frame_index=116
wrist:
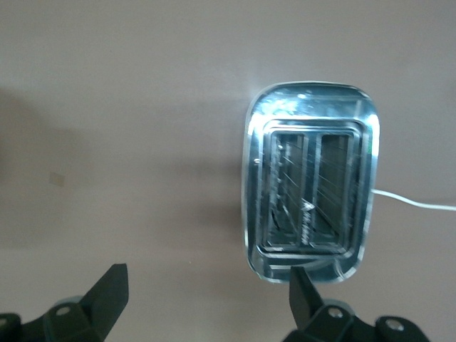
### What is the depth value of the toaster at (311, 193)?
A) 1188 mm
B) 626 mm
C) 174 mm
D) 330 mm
D) 330 mm

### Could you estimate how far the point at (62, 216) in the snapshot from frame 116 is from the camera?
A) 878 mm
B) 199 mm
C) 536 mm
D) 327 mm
C) 536 mm

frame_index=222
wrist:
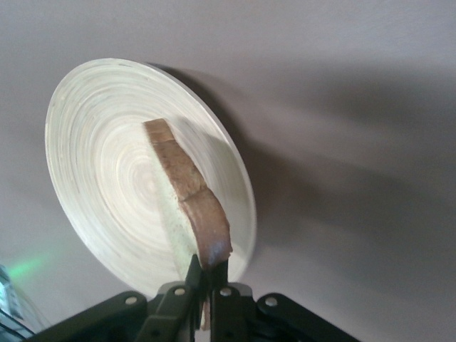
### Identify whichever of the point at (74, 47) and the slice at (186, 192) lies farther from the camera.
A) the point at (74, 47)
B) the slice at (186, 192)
A) the point at (74, 47)

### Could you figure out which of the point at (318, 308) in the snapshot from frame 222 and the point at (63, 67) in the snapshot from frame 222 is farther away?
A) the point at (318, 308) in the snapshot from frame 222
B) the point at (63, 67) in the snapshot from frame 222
B) the point at (63, 67) in the snapshot from frame 222

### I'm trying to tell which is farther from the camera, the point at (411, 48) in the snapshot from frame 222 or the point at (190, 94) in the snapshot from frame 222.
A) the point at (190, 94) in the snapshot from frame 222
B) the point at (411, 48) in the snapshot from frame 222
A) the point at (190, 94) in the snapshot from frame 222

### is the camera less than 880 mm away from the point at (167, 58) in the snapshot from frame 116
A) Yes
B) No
A) Yes

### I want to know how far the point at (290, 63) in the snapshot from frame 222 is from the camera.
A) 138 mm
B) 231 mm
B) 231 mm

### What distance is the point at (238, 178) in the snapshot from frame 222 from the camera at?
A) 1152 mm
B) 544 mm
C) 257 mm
C) 257 mm

